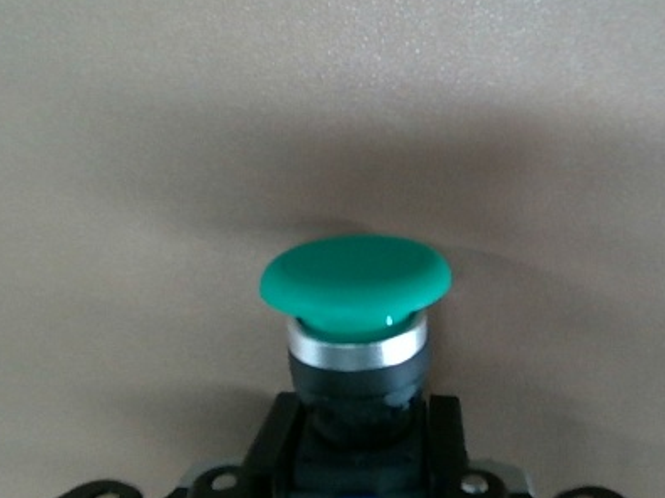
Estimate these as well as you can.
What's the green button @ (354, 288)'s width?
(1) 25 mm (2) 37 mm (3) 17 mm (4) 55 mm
(2)
